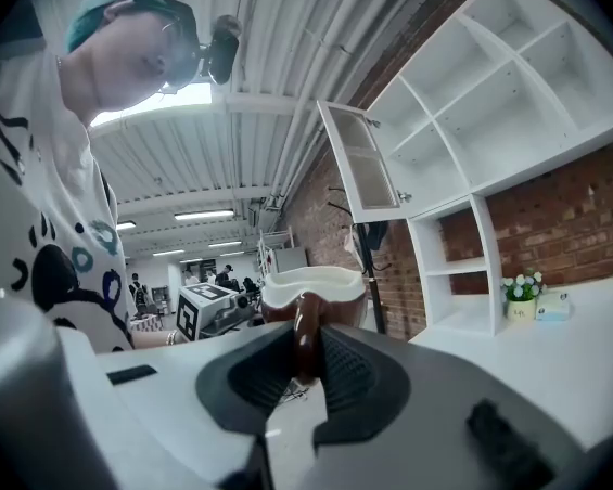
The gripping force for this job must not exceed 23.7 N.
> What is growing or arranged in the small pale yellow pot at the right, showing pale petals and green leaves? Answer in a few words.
Flowers
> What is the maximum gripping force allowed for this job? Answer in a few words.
23.7 N
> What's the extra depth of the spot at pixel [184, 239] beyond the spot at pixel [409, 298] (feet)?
9.8
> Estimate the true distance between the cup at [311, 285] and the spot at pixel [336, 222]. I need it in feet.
5.8
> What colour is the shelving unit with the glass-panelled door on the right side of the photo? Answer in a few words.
White
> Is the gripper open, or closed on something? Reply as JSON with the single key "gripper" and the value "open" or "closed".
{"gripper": "closed"}
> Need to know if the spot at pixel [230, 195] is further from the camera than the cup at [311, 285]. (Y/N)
Y
